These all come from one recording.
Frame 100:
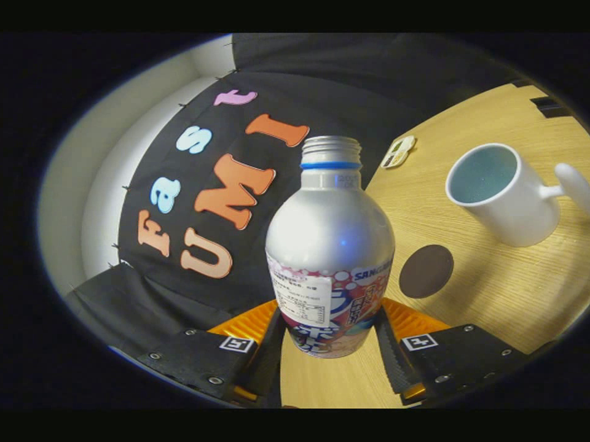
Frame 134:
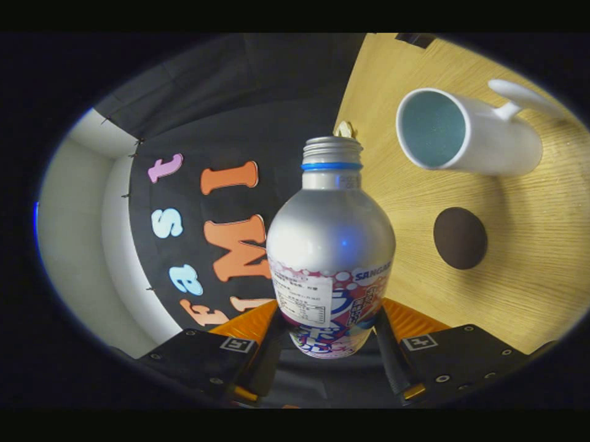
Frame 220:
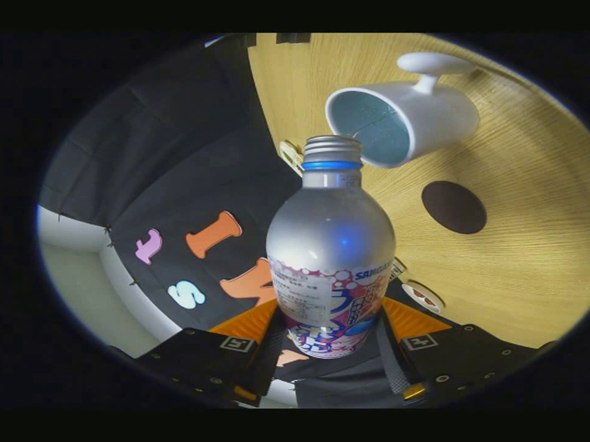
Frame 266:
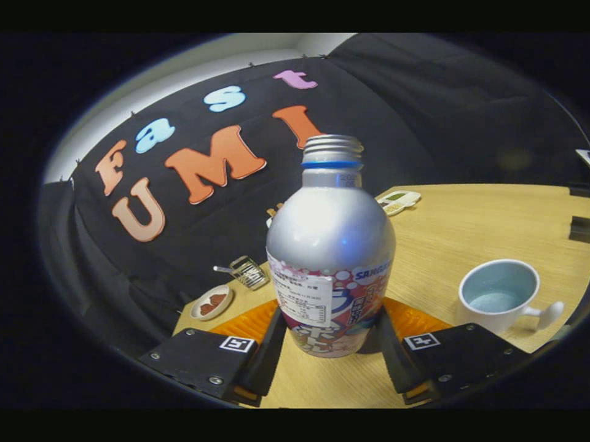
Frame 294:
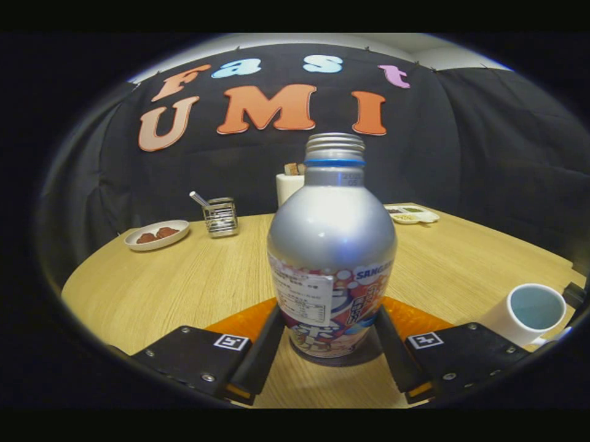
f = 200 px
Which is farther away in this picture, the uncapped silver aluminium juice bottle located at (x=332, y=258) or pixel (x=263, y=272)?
pixel (x=263, y=272)
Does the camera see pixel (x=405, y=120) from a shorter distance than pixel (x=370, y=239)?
nope
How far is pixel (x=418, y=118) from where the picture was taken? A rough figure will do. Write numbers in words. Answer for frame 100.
sixty-three centimetres
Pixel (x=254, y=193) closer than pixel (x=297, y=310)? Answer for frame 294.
nope
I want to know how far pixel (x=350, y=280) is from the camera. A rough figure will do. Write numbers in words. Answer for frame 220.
eight centimetres
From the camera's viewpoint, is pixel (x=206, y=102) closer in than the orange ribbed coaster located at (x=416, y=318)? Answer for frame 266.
nope
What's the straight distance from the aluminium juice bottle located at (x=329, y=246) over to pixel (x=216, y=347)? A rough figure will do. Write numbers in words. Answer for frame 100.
seven centimetres
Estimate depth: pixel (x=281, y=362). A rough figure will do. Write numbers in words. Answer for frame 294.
twelve centimetres
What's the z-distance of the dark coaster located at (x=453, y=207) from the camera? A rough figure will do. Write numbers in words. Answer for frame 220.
fifteen centimetres
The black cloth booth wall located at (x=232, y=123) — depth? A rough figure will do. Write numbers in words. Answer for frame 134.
seventy-three centimetres
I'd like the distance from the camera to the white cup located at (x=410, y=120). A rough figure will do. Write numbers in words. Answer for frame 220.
six centimetres
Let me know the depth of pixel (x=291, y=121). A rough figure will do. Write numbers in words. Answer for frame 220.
thirty-six centimetres
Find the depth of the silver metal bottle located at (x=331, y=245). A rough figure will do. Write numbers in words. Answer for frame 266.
seven centimetres
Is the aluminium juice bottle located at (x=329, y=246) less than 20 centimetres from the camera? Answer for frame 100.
yep
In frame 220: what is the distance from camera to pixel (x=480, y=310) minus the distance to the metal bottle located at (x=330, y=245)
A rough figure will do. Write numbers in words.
twelve centimetres
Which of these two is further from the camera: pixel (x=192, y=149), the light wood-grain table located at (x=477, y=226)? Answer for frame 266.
pixel (x=192, y=149)
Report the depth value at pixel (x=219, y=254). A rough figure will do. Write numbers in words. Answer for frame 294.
thirty-four centimetres
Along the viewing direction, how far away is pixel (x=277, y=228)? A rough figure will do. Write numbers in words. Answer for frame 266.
nine centimetres
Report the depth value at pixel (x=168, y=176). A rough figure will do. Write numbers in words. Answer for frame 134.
seventy-six centimetres
